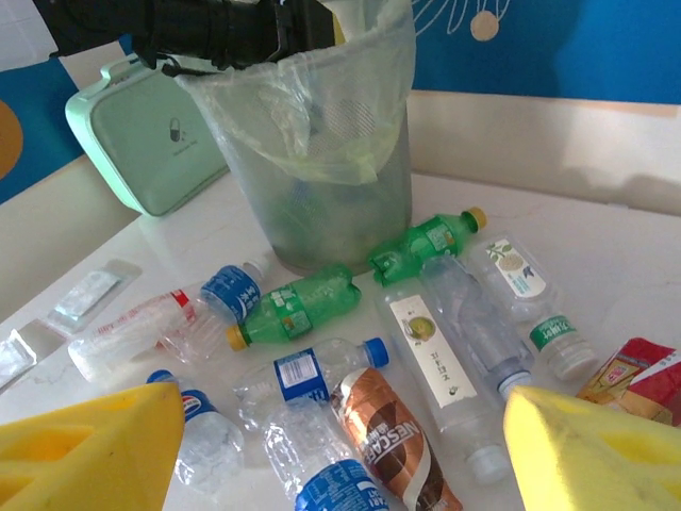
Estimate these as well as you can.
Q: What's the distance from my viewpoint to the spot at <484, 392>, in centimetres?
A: 35.4 cm from the camera.
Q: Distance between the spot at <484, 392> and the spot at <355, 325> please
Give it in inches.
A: roughly 7.0 in
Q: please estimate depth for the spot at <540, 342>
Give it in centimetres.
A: Somewhere near 39.7 cm.
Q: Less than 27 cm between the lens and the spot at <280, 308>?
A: No.
